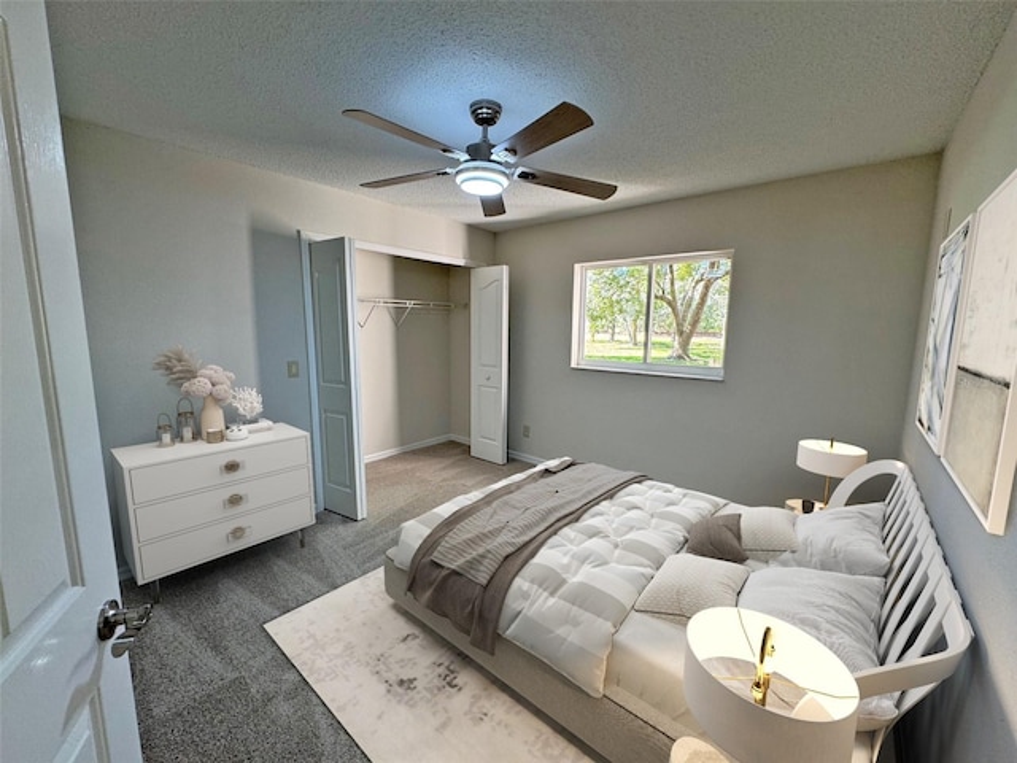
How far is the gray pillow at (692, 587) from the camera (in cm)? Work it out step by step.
Edge pixels: (646, 585), (736, 604)
True size ≈ 32.1 cm
Size in pixels = √((736 - 646)² + (604 - 585)²) = 92 px
Focal length ≈ 430 px
Distance from the camera = focal length · true size / size in pixels = 430 · 32.1 / 92 = 150.0 cm
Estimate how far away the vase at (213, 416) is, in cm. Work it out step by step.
Edge pixels: (212, 395), (212, 442)
True size ≈ 27.0 cm
Size in pixels = 442 - 395 = 47 px
Distance from the camera = focal length · true size / size in pixels = 430 · 27.0 / 47 = 247.0 cm
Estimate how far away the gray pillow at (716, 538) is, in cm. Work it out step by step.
Edge pixels: (685, 546), (743, 546)
True size ≈ 24.7 cm
Size in pixels = 743 - 685 = 58 px
Distance from the camera = focal length · true size / size in pixels = 430 · 24.7 / 58 = 183.1 cm
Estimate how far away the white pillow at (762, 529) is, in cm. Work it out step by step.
Edge pixels: (717, 514), (795, 514)
True size ≈ 32.8 cm
Size in pixels = 795 - 717 = 78 px
Distance from the camera = focal length · true size / size in pixels = 430 · 32.8 / 78 = 180.8 cm
